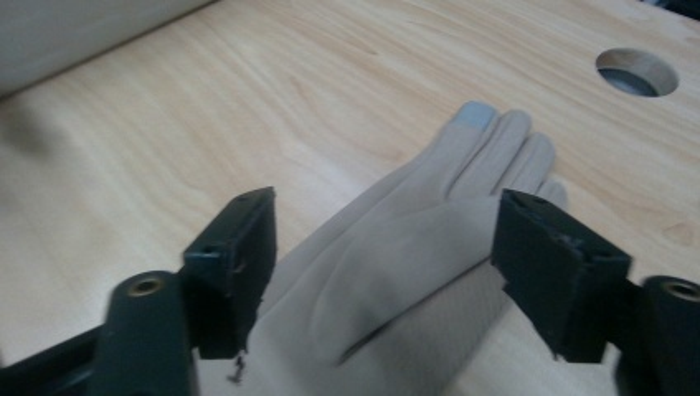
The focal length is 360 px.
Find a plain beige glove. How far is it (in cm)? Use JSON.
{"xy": [385, 301], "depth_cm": 15.1}
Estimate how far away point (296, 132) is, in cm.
21.8
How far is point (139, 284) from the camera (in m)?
0.067
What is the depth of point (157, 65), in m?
0.256
